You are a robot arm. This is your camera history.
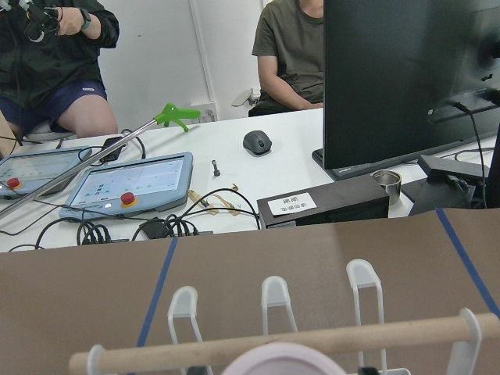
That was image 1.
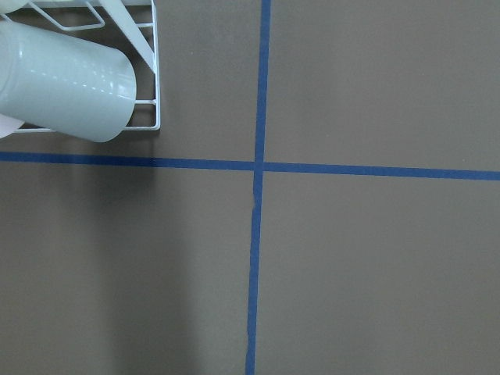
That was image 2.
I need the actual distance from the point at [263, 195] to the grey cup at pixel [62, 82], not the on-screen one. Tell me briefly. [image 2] About 21.7 cm.
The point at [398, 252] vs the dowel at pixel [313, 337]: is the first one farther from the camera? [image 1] yes
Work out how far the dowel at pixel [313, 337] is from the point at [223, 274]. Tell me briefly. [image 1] Straight line: 29.7 cm.
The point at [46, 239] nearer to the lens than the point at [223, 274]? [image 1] no
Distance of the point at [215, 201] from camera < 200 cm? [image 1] yes
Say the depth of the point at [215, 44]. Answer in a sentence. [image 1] I'd estimate 226.3 cm.
